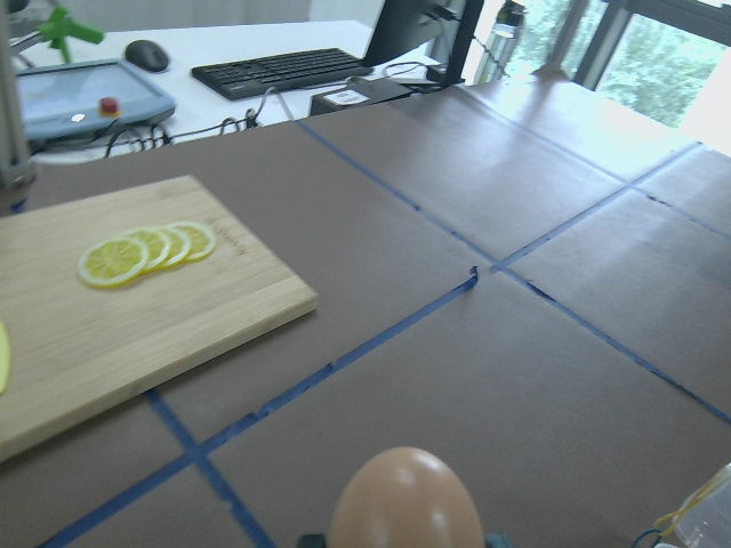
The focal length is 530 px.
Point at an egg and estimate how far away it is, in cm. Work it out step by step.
Location: (404, 501)
Opposite edges: (340, 497), (471, 497)
Size in pixels = 471 - 340 = 131 px
Actual size ≈ 4.0 cm
Depth = focal length · actual size / size in pixels = 530 · 4.0 / 131 = 16.2 cm
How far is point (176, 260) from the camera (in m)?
0.496
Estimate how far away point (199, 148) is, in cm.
70.3
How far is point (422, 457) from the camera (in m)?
0.168
